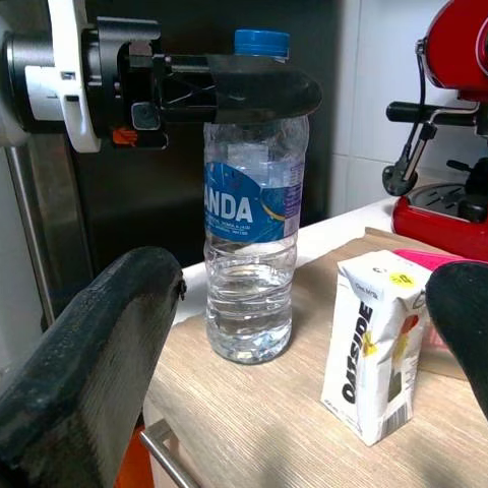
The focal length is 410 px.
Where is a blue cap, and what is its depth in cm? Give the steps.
Position in the image: (258, 43)
Edge pixels: (235, 41), (288, 44)
Size in the image = sqrt((288 - 235)^2 + (44 - 41)^2) = 53 px
Actual size: about 2.9 cm
Distance = focal length * actual size / size in the image = 410 * 2.9 / 53 = 22.4 cm
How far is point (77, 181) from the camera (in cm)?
45.2
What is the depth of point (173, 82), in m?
0.192
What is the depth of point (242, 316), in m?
0.277
